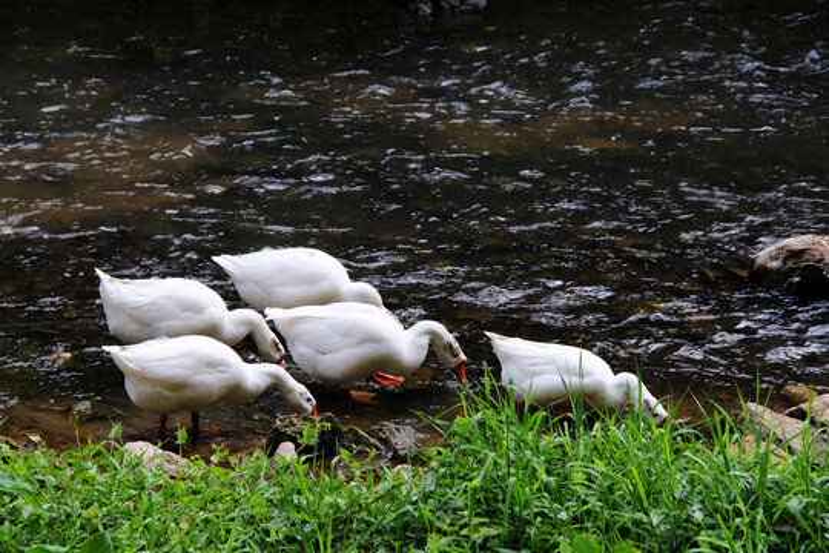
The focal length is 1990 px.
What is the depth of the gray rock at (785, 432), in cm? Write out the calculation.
Edges: (741, 412), (828, 446)
Physical size ≈ 44.4 cm
Apparent size = √((828 − 741)² + (446 − 412)²) = 93 px
Distance from the camera = focal length × physical size / apparent size = 1990 × 44.4 / 93 = 950.1 cm
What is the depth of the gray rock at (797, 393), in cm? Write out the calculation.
Edges: (780, 393), (818, 393)
Physical size ≈ 21.8 cm
Apparent size = 818 − 780 = 38 px
Distance from the camera = focal length × physical size / apparent size = 1990 × 21.8 / 38 = 1141.6 cm
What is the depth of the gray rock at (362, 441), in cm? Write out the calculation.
Edges: (340, 432), (385, 454)
Physical size ≈ 24.8 cm
Apparent size = √((385 − 340)² + (454 − 432)²) = 50 px
Distance from the camera = focal length × physical size / apparent size = 1990 × 24.8 / 50 = 987.0 cm
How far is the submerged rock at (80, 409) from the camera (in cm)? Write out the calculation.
Edges: (70, 411), (92, 411)
Physical size ≈ 12.3 cm
Apparent size = 92 − 70 = 22 px
Distance from the camera = focal length × physical size / apparent size = 1990 × 12.3 / 22 = 1112.6 cm
